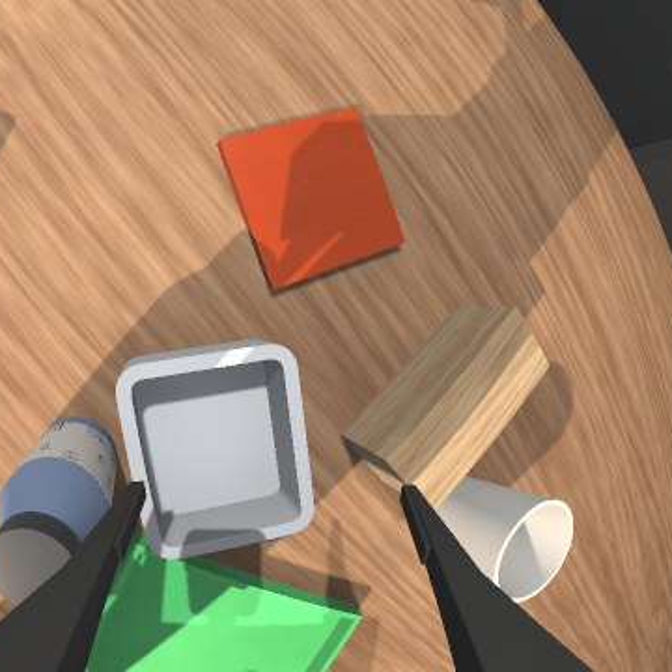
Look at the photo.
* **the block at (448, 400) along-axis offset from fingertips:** 3.2 inches
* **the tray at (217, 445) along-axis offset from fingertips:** 3.7 inches
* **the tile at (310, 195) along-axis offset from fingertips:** 5.6 inches
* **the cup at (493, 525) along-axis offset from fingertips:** 2.3 inches
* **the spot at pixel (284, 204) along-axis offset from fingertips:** 5.4 inches
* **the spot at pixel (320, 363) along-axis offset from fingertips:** 5.0 inches
